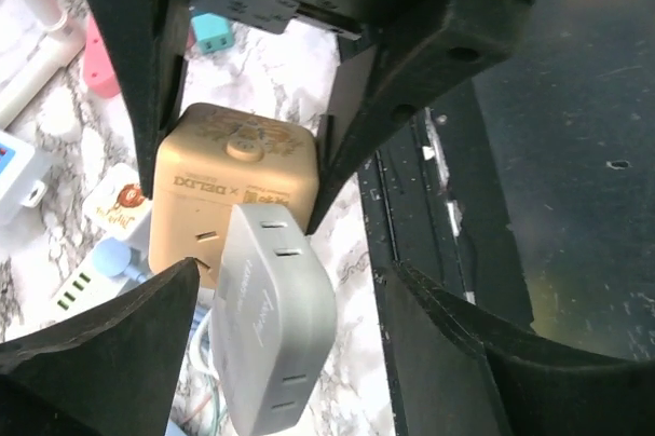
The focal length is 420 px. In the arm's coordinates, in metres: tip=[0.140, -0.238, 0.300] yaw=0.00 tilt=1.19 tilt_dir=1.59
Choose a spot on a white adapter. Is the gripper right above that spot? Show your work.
White adapter: at (272, 330)
Spot straight below the gripper: (294, 273)
Gap right in the picture ≈ -0.002 m
Gap up in the picture ≈ -0.022 m
Picture right, in the arm's axes = (cos(yaw), sin(yaw)) = (cos(0.00), sin(0.00)) = (1.000, 0.000)
Picture up, in the arm's axes = (-sin(yaw), cos(yaw)) = (0.000, 1.000)
Move = gap right × picture right + gap up × picture up = -0.002 × (1.000, 0.000) + (-0.022) × (0.000, 1.000) = (-0.002, -0.022) m
Target = tip + move = (0.140, -0.238) + (-0.002, -0.022) = (0.138, -0.260) m
Distance to move = √((-0.002)² + (-0.022)²) = 0.022 m
Lined up (within 0.02 m)? 0.022 ≥ 0.02, so no
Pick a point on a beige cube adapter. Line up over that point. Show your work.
Beige cube adapter: at (224, 158)
Spot straight below the gripper: (294, 273)
Gap right in the picture ≈ -0.023 m
Gap up in the picture ≈ 0.035 m
Picture right, in the arm's axes = (cos(yaw), sin(yaw)) = (cos(0.00), sin(0.00)) = (1.000, 0.000)
Picture up, in the arm's axes = (-sin(yaw), cos(yaw)) = (0.000, 1.000)
Move = gap right × picture right + gap up × picture up = -0.023 × (1.000, 0.000) + 0.035 × (0.000, 1.000) = (-0.023, 0.035) m
Target = tip + move = (0.140, -0.238) + (-0.023, 0.035) = (0.117, -0.203) m
Distance to move = √((-0.023)² + 0.035²) = 0.042 m
Lined up before moving (within 0.02 m)? 0.042 ≥ 0.02, so no
